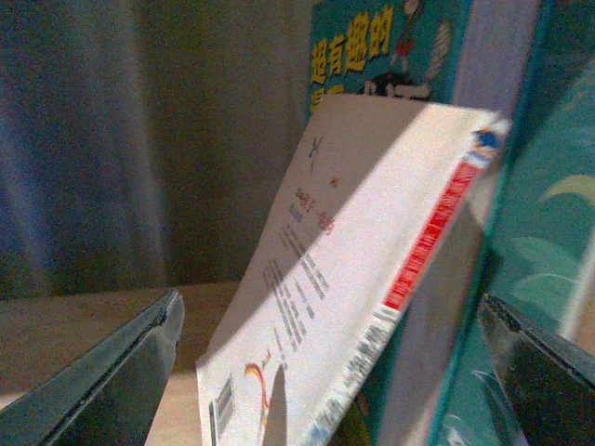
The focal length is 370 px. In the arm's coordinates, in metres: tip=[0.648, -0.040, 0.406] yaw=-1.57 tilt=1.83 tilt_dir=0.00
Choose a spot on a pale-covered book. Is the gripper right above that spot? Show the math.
Pale-covered book: pixel (354, 231)
Going straight down, the gripper lands at: (325, 434)
Gap right in the image ≈ 0.012 m
Gap up in the image ≈ 0.035 m
Image right, in the arm's axes = (cos(yaw), sin(yaw)) = (cos(-1.57), sin(-1.57)) = (0.001, -1.000)
Image up, in the arm's axes = (-sin(yaw), cos(yaw)) = (1.000, 0.001)
Move = gap right * image right + gap up * image up = 0.012 * (0.001, -1.000) + 0.035 * (1.000, 0.001) = (0.035, -0.012) m
Goal = tip + move = (0.648, -0.040) + (0.035, -0.012) = (0.683, -0.052) m
Length of the move = sqrt(0.035^2 + (-0.012)^2) = 0.037 m
Lined up (within 0.02 m)? 0.037 >= 0.02, so no
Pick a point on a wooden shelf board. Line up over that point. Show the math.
Wooden shelf board: pixel (85, 321)
Going straight down, the gripper lands at: (325, 434)
Gap right in the image ≈ -0.202 m
Gap up in the image ≈ 0.213 m
Image right, in the arm's axes = (cos(yaw), sin(yaw)) = (cos(-1.57), sin(-1.57)) = (0.001, -1.000)
Image up, in the arm's axes = (-sin(yaw), cos(yaw)) = (1.000, 0.001)
Move = gap right * image right + gap up * image up = -0.202 * (0.001, -1.000) + 0.213 * (1.000, 0.001) = (0.213, 0.202) m
Goal = tip + move = (0.648, -0.040) + (0.213, 0.202) = (0.861, 0.162) m
Length of the move = sqrt(0.213^2 + 0.202^2) = 0.294 m
Lined up to begin with (within 0.02 m)? 0.294 >= 0.02, so no
